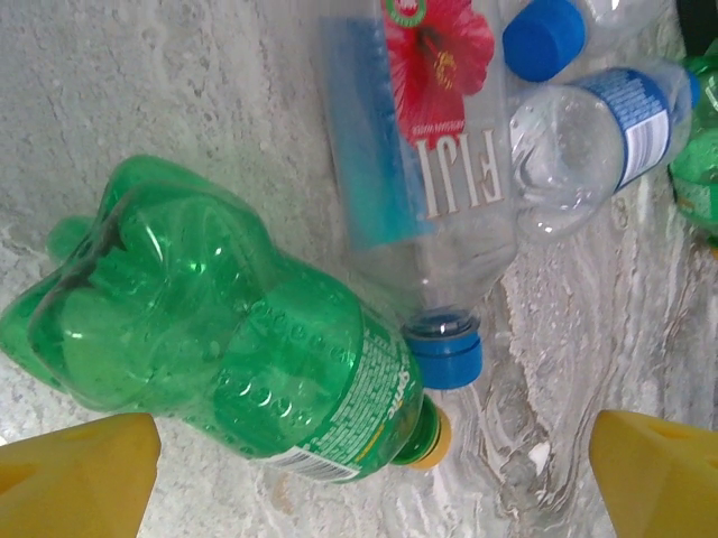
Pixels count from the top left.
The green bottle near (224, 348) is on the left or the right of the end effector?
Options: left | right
left
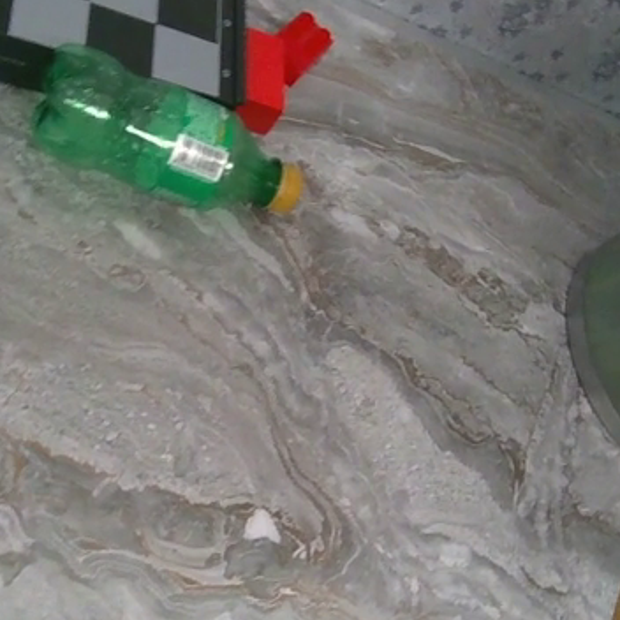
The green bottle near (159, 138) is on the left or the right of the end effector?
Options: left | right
left
